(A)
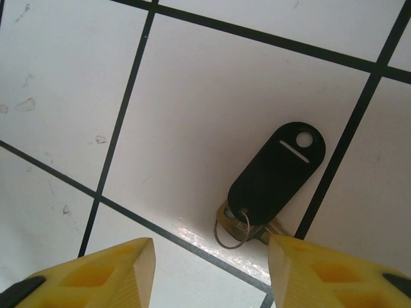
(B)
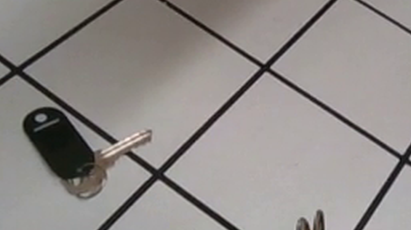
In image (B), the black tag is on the left.
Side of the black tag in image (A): right.
